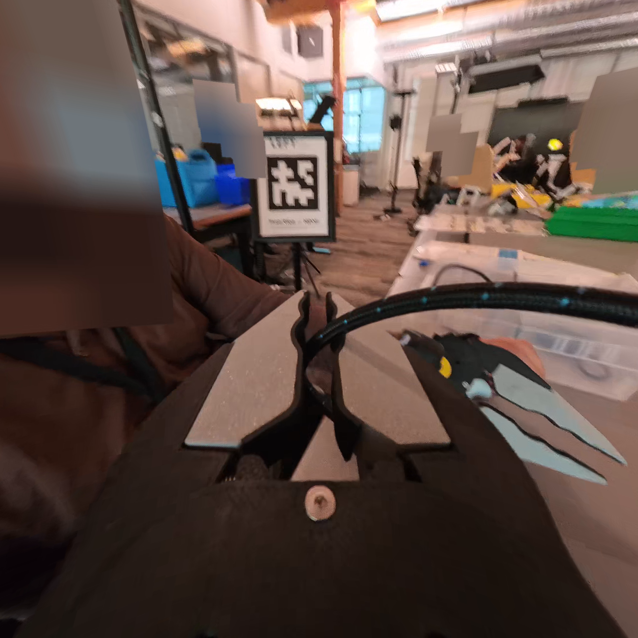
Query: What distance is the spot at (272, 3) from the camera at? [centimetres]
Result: 420.0cm
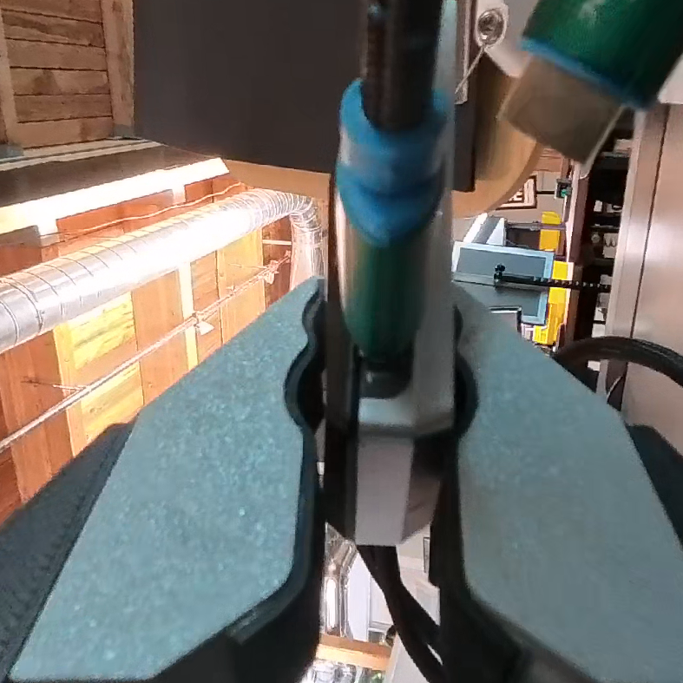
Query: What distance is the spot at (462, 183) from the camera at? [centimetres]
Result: 29.1cm
